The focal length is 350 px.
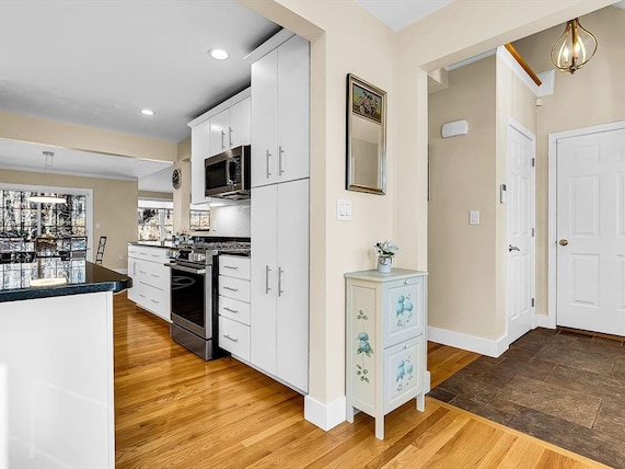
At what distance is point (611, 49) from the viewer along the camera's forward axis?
3.54 metres

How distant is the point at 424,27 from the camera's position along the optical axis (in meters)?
2.22

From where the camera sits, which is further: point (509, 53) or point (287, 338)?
point (509, 53)

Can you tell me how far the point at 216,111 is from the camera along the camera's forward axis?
368 centimetres

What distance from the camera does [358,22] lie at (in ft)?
6.92

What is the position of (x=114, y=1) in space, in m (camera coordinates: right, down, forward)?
(-1.21, -1.42, 2.12)

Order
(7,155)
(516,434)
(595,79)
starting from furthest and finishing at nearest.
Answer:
(7,155) → (595,79) → (516,434)

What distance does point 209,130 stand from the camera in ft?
12.5

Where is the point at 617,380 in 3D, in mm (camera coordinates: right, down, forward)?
(2137, 1024, 2548)

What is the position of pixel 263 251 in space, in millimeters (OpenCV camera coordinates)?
(-337, 115, 2390)

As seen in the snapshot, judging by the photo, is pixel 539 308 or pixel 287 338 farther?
pixel 539 308

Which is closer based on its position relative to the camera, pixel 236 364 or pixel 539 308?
pixel 236 364

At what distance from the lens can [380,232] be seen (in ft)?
7.50

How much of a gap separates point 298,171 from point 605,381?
2581 mm

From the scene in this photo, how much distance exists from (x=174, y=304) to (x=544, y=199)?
159 inches

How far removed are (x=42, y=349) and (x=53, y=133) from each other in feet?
14.3

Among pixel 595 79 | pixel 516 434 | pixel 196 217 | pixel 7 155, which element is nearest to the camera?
pixel 516 434

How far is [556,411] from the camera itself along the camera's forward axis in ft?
6.88

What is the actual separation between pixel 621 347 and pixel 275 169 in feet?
11.4

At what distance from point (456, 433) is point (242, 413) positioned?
1171 mm

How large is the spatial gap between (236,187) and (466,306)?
7.35ft

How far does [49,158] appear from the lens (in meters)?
6.25

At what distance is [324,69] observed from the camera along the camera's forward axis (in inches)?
76.0
